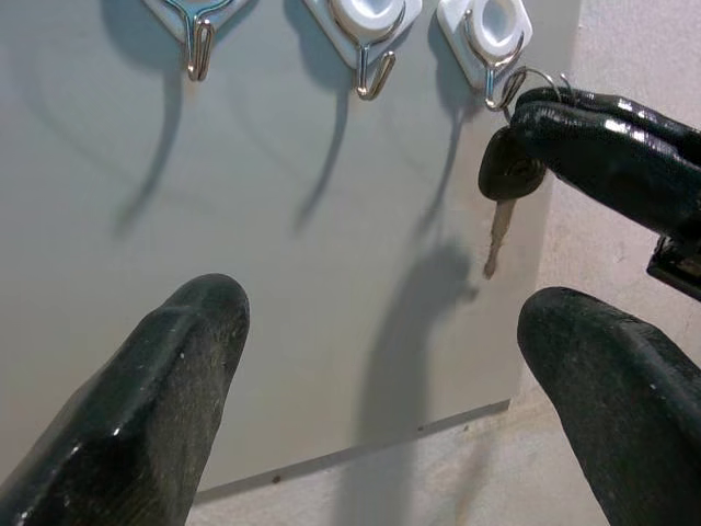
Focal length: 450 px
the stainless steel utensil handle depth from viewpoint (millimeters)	Not found.
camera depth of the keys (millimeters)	206
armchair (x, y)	No armchair visible.
